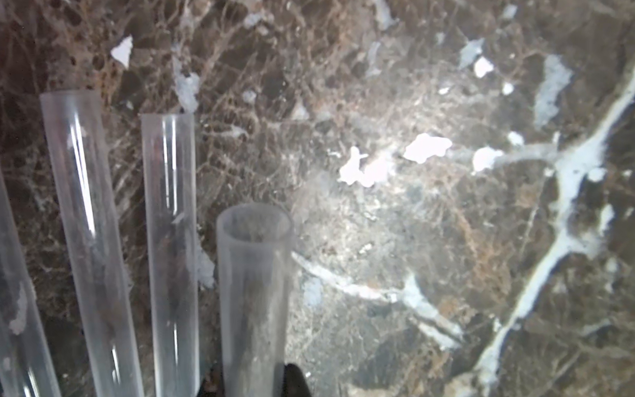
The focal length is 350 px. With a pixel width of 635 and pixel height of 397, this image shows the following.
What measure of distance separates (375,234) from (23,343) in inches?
4.92

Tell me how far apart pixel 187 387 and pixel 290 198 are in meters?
0.073

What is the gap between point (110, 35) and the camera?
0.302 ft

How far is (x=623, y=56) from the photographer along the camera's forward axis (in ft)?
0.429

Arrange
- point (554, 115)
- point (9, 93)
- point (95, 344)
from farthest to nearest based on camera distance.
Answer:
1. point (554, 115)
2. point (95, 344)
3. point (9, 93)

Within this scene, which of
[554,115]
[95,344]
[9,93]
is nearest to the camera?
[9,93]

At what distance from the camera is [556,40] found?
0.409ft

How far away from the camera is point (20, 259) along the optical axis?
0.097 m

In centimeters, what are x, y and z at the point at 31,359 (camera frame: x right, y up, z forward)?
(-9.9, -5.3, 10.4)

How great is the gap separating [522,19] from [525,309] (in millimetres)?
92

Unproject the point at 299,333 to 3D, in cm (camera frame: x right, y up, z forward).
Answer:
(-0.8, -4.4, 12.5)

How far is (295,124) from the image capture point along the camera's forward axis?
11.0 cm

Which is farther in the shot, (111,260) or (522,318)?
(522,318)

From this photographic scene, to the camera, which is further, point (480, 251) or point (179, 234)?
point (480, 251)

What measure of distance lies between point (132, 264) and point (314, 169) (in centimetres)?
6.7

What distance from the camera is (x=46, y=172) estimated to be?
9.4cm

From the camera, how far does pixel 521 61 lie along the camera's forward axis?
0.123 metres

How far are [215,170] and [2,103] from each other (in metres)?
0.068

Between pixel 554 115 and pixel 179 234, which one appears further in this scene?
pixel 554 115

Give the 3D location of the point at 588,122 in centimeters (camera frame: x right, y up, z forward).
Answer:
(8.5, 2.4, 13.3)

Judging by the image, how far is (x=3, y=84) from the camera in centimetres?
8.7

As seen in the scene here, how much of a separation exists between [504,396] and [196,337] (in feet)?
0.380

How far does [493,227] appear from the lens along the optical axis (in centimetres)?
13.3
